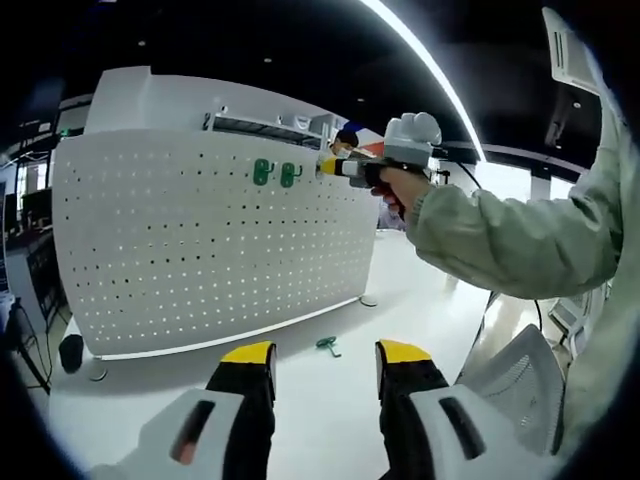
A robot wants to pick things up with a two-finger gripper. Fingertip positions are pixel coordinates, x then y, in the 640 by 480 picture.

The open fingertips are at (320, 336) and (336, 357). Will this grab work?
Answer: Yes

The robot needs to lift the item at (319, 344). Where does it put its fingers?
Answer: [[313, 346], [338, 342]]

